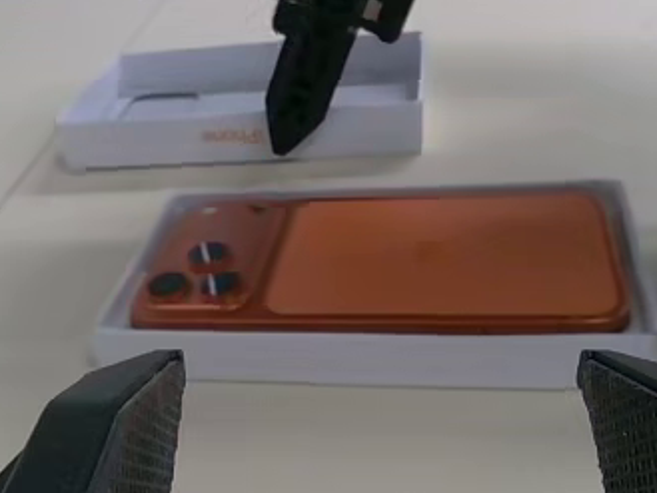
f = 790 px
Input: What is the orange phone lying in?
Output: The orange phone is lying in an open white box.
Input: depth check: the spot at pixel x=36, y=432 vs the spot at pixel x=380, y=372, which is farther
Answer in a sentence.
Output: Out of the spot at pixel x=36, y=432 and the spot at pixel x=380, y=372, the one further from the camera is the spot at pixel x=380, y=372.
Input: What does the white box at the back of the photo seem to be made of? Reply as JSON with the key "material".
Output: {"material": "cardboard"}
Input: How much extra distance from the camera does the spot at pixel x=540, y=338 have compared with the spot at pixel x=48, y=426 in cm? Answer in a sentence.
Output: The depth of the spot at pixel x=540, y=338 exceeds that of the spot at pixel x=48, y=426 by 15.7 centimetres.
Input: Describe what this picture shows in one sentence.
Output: An orange smartphone lies face down in an open white box on a pale surface, with another white box part behind it and black gripper parts in view.
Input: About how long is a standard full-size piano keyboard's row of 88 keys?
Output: A standard row of 88 piano keys is about 1.2 metres long.
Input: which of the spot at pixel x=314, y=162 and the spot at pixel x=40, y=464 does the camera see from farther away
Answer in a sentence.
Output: Comparing the spot at pixel x=314, y=162 with the spot at pixel x=40, y=464, the object at greater depth is the spot at pixel x=314, y=162.
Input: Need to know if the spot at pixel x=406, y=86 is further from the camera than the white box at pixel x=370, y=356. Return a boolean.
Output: True
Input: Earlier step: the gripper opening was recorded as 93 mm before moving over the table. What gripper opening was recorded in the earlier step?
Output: The recorded gripper opening was 93 mm.
